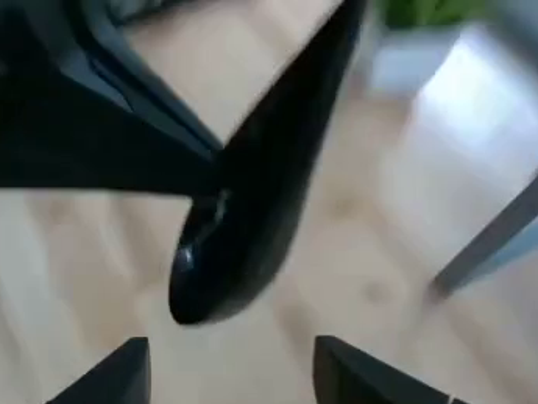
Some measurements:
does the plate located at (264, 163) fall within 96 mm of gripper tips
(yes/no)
yes
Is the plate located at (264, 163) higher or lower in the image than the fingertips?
higher
